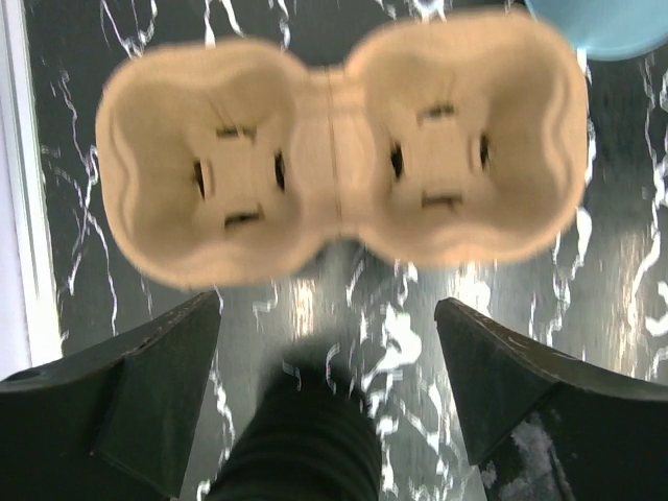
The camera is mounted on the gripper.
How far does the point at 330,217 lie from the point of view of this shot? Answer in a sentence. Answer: The camera is separated from the point at 330,217 by 179mm.
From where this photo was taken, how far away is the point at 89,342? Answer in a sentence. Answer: The camera is separated from the point at 89,342 by 282mm.
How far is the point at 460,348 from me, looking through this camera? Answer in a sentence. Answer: The distance from the camera to the point at 460,348 comes out to 127mm.
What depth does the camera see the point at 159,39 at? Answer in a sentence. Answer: Measured from the camera, the point at 159,39 is 246mm away.
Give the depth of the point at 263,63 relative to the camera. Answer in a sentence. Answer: From the viewpoint of this photo, the point at 263,63 is 176mm away.
